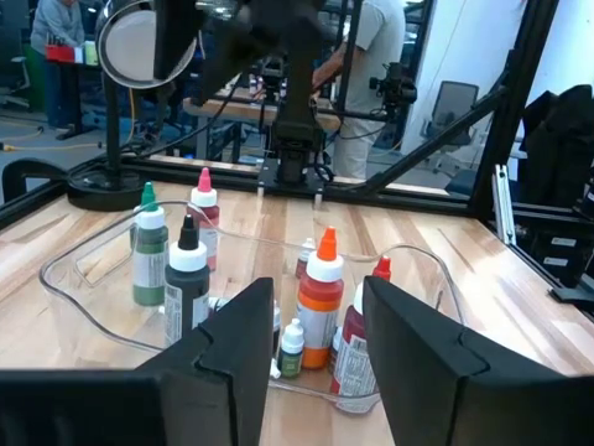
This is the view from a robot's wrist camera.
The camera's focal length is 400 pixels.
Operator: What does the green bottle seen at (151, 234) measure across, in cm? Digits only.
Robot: 3.2
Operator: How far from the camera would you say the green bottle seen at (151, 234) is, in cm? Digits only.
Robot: 36.6
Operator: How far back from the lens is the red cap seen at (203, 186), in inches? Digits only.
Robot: 17.2
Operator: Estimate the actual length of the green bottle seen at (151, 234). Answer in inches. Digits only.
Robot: 4.7
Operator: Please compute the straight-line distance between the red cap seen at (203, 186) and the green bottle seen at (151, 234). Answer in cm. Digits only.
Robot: 9.4
